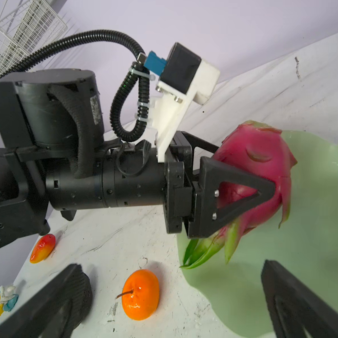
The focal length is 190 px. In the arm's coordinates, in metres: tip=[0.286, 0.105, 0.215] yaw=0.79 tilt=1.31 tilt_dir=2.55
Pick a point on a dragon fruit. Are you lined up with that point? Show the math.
Dragon fruit: pixel (264, 151)
Spot straight below the gripper: (273, 320)
Error right in the picture ≈ 0.063 m (measured in the arm's xy plane; from this camera angle, the point appears left of the landing spot)
Error up in the picture ≈ 0.104 m
Picture right, in the arm's axes = (cos(yaw), sin(yaw)) = (cos(0.79), sin(0.79)) = (0.704, 0.710)
Picture up, in the arm's axes = (-sin(yaw), cos(yaw)) = (-0.710, 0.704)
Move = error right * picture right + error up * picture up = 0.063 * (0.704, 0.710) + 0.104 * (-0.710, 0.704) = (-0.029, 0.118) m
Goal = tip + move = (0.286, 0.105) + (-0.029, 0.118) = (0.257, 0.223) m
Length of the move = sqrt((-0.029)^2 + 0.118^2) = 0.122 m
Lined up (within 0.02 m)? 0.122 >= 0.02, so no
